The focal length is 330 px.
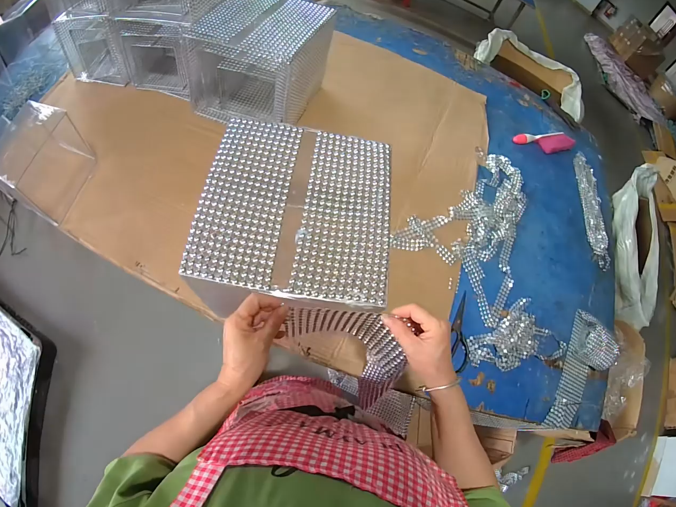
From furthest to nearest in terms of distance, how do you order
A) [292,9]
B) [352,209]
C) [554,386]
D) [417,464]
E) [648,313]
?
[648,313] > [554,386] > [292,9] > [352,209] > [417,464]

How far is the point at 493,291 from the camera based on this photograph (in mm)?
718

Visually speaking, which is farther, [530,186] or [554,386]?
[530,186]

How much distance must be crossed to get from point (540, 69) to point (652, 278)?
3.667 feet

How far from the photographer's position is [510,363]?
25.72 inches

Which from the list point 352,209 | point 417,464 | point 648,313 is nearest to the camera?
point 417,464

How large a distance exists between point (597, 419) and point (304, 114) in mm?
1189

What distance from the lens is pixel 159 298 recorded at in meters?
1.125

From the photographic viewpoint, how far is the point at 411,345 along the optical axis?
0.368 m

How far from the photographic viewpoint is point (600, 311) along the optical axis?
0.736m

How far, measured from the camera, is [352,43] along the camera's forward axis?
917 millimetres

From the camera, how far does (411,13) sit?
1.984 metres

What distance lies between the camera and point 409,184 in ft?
2.561

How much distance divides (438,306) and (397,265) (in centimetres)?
12.6

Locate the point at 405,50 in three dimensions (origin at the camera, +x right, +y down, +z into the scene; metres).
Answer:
(0.224, -0.684, 0.945)

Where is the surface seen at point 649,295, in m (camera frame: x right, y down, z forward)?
(1.196, 0.176, 0.830)

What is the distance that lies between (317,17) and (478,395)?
0.888m

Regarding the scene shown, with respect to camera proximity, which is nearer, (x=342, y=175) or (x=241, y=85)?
(x=342, y=175)

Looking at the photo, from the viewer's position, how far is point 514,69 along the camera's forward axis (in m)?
1.226

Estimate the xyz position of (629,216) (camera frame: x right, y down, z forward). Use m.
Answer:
(1.078, -0.129, 0.857)

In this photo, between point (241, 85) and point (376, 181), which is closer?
point (376, 181)

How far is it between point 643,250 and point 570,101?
81.0 cm

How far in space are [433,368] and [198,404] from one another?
0.268 meters
